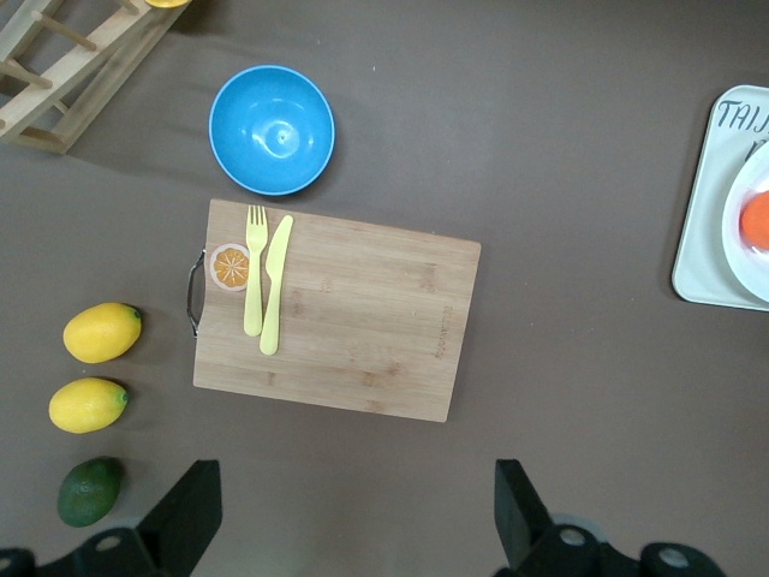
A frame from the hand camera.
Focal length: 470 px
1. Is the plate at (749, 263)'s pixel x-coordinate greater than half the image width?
yes
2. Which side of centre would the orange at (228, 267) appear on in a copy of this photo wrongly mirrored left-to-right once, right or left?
right
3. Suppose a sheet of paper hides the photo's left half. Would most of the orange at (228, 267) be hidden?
yes
